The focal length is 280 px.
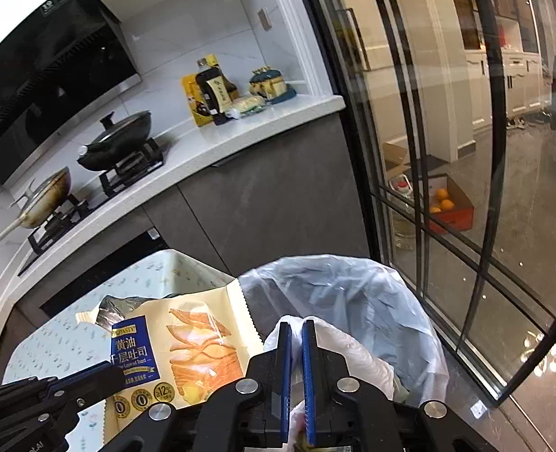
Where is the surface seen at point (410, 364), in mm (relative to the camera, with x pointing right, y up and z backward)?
(143, -147, -251)

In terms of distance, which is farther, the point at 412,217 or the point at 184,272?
the point at 412,217

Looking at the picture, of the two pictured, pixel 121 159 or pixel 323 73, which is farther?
pixel 121 159

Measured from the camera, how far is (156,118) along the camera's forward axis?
1117 millimetres

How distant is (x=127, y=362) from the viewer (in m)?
0.14

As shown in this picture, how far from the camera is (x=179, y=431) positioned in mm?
59

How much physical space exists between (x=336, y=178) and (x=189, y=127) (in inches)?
28.43

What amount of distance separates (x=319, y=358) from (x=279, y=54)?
3.663 ft

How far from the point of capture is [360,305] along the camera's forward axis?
0.30m

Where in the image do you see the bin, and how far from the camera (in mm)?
[368, 293], 277 mm

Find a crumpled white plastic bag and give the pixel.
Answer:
(355, 356)

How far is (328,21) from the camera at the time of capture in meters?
0.63

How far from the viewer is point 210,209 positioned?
0.79 metres

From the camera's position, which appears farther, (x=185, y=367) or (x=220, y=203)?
(x=220, y=203)

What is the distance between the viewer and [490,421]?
0.52m

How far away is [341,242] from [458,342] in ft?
1.88

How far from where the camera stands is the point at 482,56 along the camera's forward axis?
0.30 metres

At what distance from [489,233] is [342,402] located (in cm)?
60.6

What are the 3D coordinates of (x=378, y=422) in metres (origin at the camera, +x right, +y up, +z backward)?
(0.025, -0.048, -0.054)
